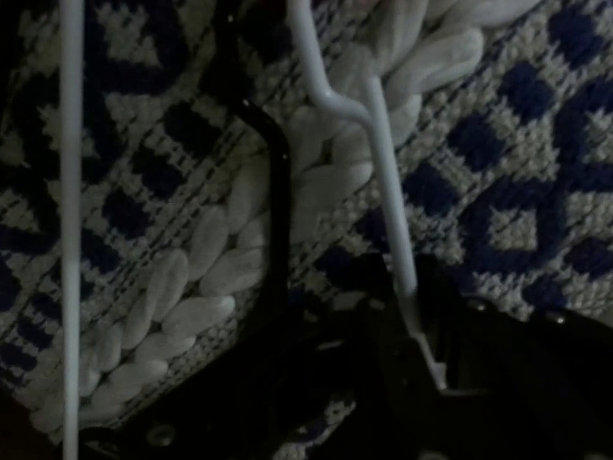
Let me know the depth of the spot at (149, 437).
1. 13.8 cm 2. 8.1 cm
2
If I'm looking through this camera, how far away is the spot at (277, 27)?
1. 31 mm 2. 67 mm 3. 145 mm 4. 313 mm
3
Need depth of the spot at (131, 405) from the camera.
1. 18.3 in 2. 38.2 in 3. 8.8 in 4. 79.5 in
3
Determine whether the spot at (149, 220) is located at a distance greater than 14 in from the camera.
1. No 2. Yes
1
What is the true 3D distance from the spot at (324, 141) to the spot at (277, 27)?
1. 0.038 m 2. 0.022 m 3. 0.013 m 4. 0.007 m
1
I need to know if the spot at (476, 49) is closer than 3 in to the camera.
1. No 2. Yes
1
